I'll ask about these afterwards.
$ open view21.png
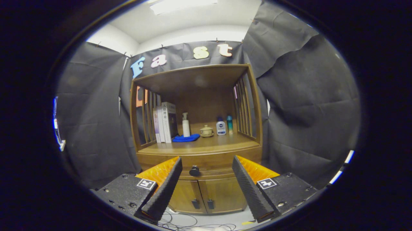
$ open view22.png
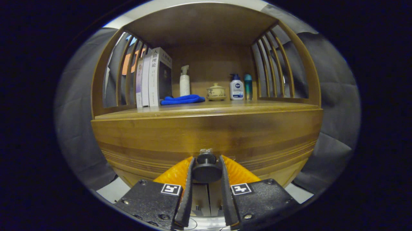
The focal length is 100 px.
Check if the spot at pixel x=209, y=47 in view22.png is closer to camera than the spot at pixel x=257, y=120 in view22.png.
no
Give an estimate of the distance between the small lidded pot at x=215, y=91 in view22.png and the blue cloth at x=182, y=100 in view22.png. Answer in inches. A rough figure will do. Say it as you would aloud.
five inches
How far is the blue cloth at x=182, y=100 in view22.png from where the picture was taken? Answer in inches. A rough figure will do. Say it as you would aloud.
thirteen inches
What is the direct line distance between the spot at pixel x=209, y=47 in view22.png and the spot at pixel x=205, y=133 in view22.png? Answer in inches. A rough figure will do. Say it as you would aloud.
twenty-one inches
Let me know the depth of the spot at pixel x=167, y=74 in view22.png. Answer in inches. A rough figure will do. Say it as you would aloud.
fifteen inches
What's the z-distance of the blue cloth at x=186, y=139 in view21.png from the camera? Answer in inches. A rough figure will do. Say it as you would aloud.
twenty-two inches
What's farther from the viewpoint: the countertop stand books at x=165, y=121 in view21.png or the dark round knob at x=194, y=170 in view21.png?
the countertop stand books
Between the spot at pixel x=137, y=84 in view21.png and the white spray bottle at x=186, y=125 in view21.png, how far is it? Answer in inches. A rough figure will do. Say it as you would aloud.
seventeen inches
